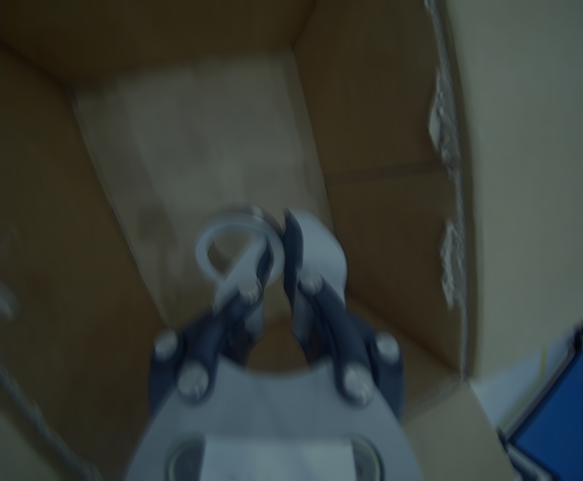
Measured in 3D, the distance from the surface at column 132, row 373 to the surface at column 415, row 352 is 9 in.
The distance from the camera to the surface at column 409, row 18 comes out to 4 in.
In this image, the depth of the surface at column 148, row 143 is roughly 8 in.
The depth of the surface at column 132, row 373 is 6 in.
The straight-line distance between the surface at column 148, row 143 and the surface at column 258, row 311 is 8 in.
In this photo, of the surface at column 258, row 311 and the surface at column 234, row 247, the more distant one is the surface at column 234, row 247.
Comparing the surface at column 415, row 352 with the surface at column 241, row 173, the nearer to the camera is the surface at column 415, row 352.
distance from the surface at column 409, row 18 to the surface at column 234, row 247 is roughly 9 in
